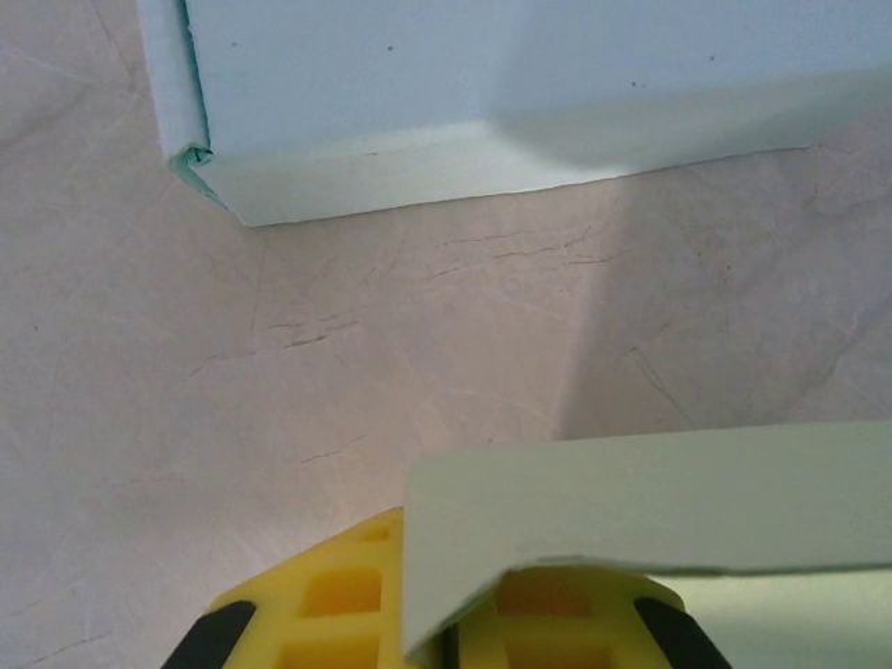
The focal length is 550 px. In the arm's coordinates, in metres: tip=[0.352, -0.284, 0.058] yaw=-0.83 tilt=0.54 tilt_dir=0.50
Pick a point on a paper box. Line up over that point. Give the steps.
Paper box: at (304, 110)
Going straight down, the gripper lands at: (417, 493)
Gap right in the picture ≈ -0.024 m
Gap up in the picture ≈ 0.072 m
Picture right, in the arm's axes = (cos(yaw), sin(yaw)) = (cos(-0.83), sin(-0.83)) = (0.675, -0.738)
Picture up, in the arm's axes = (-sin(yaw), cos(yaw)) = (0.738, 0.675)
Move = gap right × picture right + gap up × picture up = -0.024 × (0.675, -0.738) + 0.072 × (0.738, 0.675) = (0.037, 0.066) m
Goal = tip + move = (0.352, -0.284) + (0.037, 0.066) = (0.389, -0.218) m
Distance to move = √(0.037² + 0.066²) = 0.076 m
Lined up already (within 0.02 m)? 0.076 ≥ 0.02, so no
